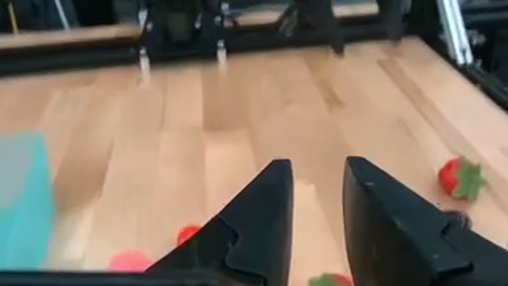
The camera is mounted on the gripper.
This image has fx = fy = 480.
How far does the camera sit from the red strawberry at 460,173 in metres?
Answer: 0.395
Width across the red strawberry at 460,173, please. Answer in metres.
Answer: 0.034
